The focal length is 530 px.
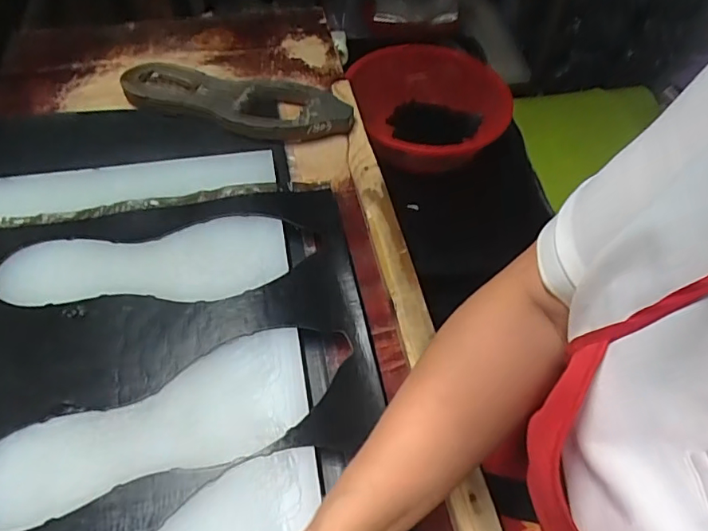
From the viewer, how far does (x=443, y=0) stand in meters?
1.72

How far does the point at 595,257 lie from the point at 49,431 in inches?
16.63

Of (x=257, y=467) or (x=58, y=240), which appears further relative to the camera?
(x=58, y=240)

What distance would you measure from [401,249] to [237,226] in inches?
6.85

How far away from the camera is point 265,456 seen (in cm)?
42.1

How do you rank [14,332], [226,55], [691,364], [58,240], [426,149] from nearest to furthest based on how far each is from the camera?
[691,364] → [14,332] → [58,240] → [226,55] → [426,149]

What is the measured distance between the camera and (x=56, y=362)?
45.6 centimetres

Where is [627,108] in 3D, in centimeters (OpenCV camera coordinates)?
(95.4, -54.7, 184.3)

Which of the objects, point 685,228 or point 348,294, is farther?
point 348,294

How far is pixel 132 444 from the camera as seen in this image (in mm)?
423

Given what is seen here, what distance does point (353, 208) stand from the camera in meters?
0.61

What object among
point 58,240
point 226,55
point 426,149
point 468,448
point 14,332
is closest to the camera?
point 468,448

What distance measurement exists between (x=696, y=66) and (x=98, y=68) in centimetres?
170.9

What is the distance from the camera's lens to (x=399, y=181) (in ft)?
3.79

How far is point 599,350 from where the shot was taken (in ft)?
0.89

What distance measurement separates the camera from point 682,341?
0.24 m

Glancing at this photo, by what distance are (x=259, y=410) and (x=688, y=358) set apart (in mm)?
318

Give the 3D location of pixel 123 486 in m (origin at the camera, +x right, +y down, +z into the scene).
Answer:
(-0.176, 0.168, 0.405)

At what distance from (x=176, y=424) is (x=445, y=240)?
3.062ft

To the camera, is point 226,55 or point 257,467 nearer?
point 257,467

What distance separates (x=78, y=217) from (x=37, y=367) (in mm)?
170

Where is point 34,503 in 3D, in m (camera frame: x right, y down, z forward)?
(-0.237, 0.177, 0.395)

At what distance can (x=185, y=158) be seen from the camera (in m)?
0.60
